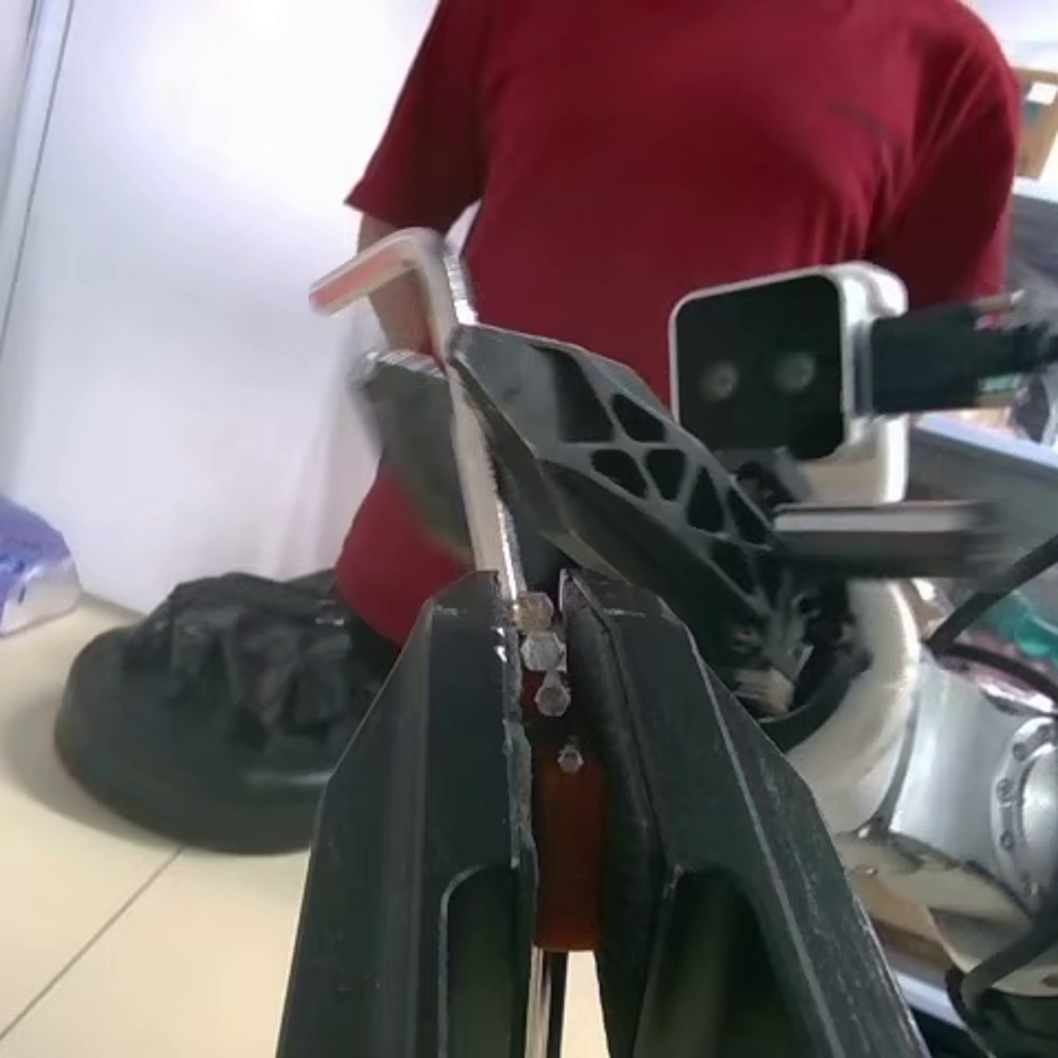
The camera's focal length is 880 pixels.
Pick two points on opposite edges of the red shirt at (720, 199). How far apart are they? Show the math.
Real size ≈ 49.9 cm
Edge pixels: (349, 199), (1008, 199)
Size in the image = 1008 − 349 = 659 px
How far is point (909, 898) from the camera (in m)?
0.211
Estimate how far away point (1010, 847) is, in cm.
20.2
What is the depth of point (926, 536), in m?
0.139
